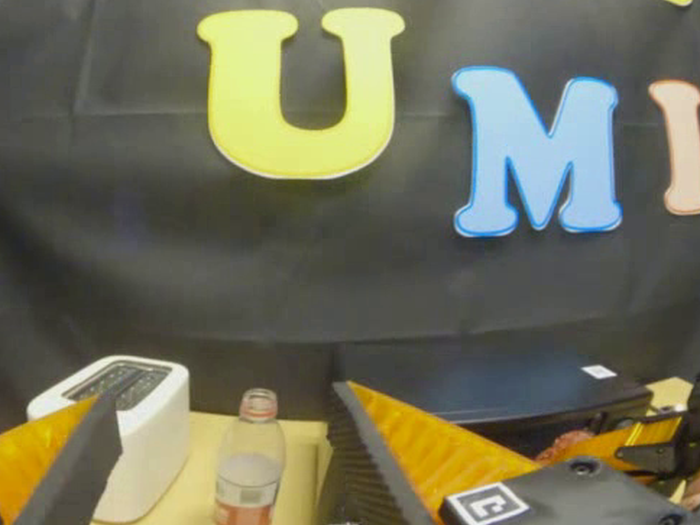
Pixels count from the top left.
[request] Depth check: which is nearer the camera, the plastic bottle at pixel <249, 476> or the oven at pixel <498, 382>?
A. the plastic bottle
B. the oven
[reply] A
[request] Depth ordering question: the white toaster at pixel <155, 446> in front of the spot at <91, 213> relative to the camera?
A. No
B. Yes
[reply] B
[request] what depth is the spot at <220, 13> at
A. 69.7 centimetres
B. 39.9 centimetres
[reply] A
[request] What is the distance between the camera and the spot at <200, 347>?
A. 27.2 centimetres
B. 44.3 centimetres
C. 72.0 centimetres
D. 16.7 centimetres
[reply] C
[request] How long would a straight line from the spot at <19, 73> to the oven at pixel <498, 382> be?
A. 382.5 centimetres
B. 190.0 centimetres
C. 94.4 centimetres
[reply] C
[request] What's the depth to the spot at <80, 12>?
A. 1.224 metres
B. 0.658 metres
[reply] B
